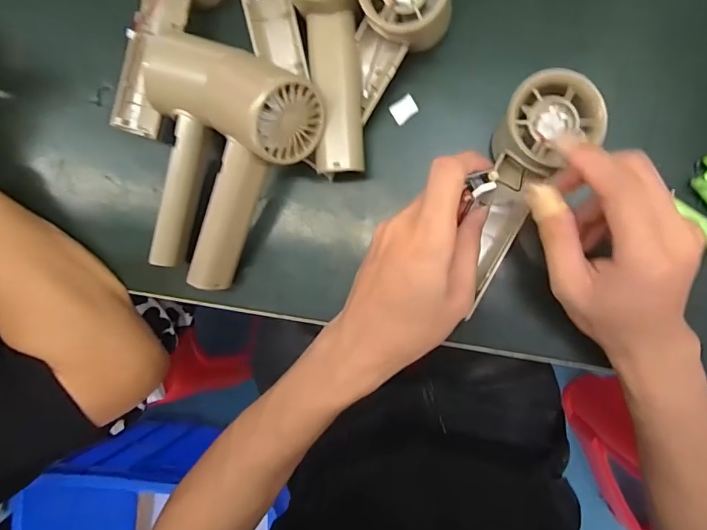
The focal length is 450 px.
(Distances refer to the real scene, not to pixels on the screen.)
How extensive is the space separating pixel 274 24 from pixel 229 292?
0.651ft

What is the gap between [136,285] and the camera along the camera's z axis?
371 mm

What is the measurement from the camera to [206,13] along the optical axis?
35.5 cm

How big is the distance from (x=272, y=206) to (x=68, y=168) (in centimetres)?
16.1

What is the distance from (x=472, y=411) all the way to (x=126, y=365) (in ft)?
1.122

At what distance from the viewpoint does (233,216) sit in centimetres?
31.6

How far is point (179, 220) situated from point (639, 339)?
306 millimetres

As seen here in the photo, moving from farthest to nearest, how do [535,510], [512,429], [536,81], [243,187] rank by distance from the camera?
1. [512,429]
2. [535,510]
3. [243,187]
4. [536,81]

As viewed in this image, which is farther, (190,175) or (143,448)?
(143,448)

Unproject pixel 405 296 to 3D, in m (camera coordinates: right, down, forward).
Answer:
(0.029, 0.017, 0.239)

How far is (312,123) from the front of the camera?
0.298m

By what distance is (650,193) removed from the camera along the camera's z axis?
0.649 feet

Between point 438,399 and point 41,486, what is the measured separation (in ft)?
2.679

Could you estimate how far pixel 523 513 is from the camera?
428 mm

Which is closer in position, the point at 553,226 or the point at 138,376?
the point at 553,226

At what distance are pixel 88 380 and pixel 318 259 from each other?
0.175 m

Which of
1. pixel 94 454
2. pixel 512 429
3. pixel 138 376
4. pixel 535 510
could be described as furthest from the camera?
pixel 94 454

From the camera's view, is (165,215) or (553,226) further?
(165,215)

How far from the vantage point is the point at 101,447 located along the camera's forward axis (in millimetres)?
978

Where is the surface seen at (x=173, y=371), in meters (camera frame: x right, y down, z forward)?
(-0.292, 0.175, 0.768)

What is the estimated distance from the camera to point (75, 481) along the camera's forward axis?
93.2cm

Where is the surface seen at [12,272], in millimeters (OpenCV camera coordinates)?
(-231, 5, 331)

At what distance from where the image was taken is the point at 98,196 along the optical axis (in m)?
0.368
